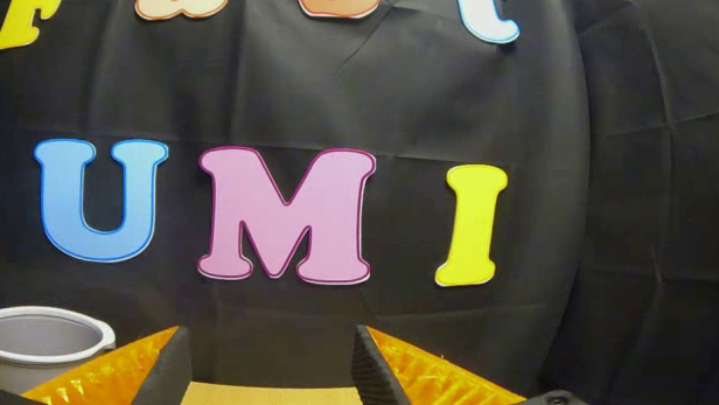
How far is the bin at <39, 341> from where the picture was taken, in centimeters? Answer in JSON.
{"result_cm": 38.0}
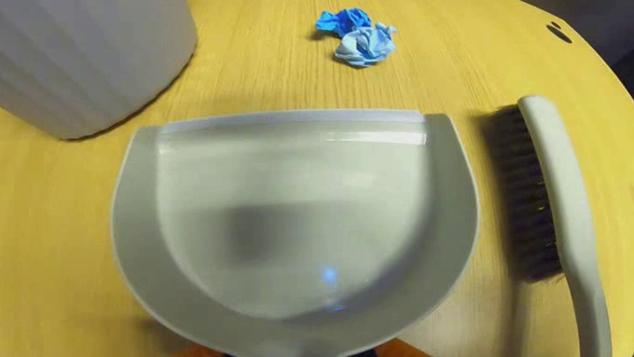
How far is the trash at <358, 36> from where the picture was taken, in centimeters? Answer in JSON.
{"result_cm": 21.8}
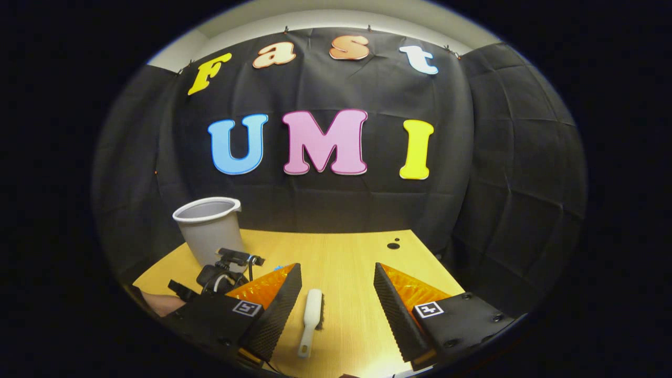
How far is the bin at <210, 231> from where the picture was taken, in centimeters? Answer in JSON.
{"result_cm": 33.2}
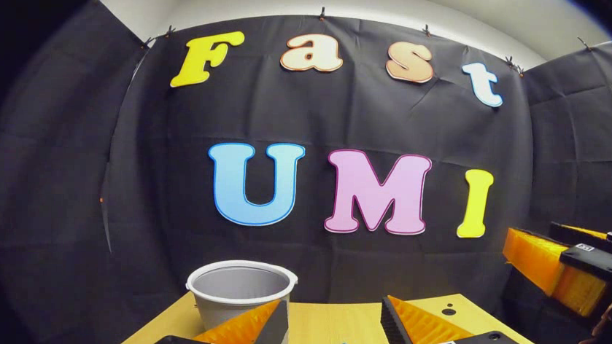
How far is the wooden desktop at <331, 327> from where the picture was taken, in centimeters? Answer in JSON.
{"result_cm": 52.4}
